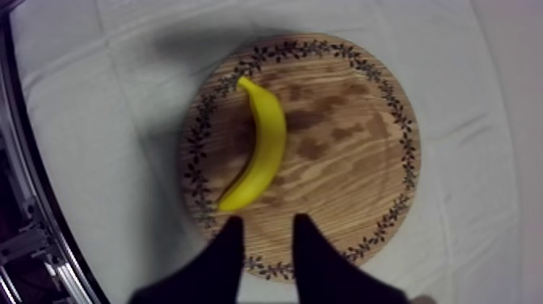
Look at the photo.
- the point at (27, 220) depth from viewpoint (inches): 11
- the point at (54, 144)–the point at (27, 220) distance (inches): 4
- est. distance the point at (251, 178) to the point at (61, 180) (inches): 9
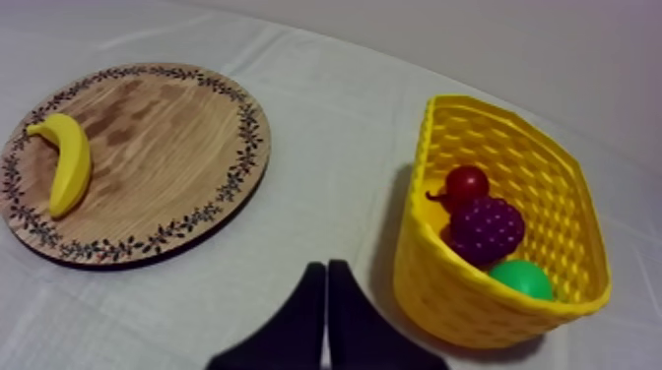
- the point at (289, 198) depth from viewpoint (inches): 14
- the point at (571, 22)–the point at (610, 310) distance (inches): 17
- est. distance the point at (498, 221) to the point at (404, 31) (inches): 15
